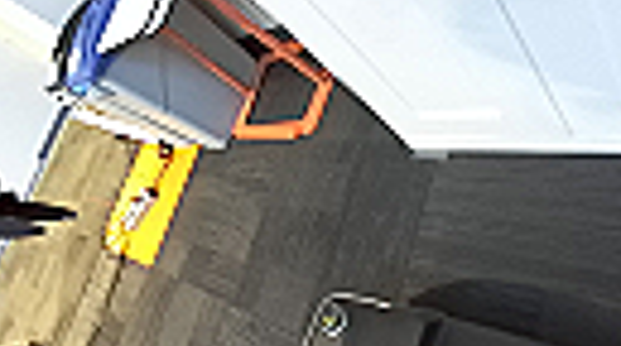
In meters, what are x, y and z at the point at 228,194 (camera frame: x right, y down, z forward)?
(-0.331, 0.088, 1.687)

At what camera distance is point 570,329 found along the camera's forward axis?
0.817 metres

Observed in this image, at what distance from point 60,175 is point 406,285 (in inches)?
123.33

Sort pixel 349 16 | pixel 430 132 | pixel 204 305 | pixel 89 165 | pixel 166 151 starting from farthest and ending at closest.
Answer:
1. pixel 89 165
2. pixel 166 151
3. pixel 204 305
4. pixel 430 132
5. pixel 349 16

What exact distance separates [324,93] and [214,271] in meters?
0.769

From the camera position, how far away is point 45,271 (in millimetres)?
2637

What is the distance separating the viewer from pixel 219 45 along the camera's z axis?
68.36 inches

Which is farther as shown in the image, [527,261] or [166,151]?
[166,151]

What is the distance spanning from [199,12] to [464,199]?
1244 millimetres

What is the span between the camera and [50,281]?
2.529 metres

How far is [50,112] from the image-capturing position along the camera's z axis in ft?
6.798

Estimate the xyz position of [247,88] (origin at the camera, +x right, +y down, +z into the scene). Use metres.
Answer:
(-0.274, -0.367, 1.844)

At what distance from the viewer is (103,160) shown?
9.073 ft

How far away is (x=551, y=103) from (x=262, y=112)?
3.742 ft

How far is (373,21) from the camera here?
2.510 feet

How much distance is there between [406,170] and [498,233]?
0.305 metres

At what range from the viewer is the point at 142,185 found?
2.198m

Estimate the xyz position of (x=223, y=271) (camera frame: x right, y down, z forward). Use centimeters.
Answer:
(-31.6, 36.0, 150.6)

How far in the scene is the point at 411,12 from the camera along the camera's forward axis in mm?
713

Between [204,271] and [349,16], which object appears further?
[204,271]

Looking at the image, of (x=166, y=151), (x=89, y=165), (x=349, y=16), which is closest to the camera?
(x=349, y=16)

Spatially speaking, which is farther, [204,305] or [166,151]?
[166,151]

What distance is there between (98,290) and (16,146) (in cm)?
81.0
